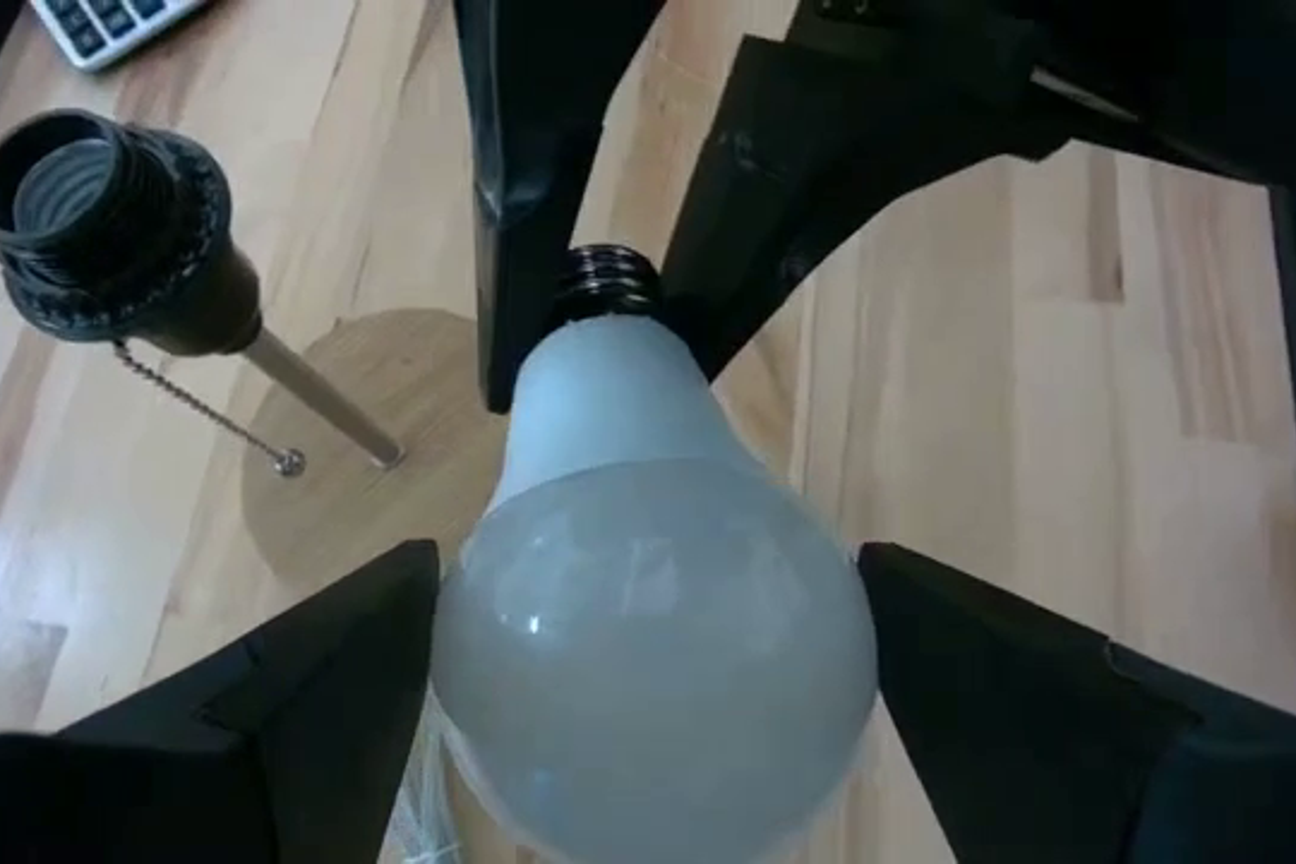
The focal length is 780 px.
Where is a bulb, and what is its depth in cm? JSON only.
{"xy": [656, 670], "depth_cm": 8.3}
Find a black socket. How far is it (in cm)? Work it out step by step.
Location: (102, 193)
Endpoints: (106, 340), (134, 128)
Span in the image = √((134 − 106)² + (340 − 128)²) = 214 px
Real span ≈ 4.5 cm
Depth = focal length × real span / span in the image = 780 × 4.5 / 214 = 16.4 cm
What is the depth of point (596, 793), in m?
0.084
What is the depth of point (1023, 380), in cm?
33.9
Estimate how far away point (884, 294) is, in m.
0.362
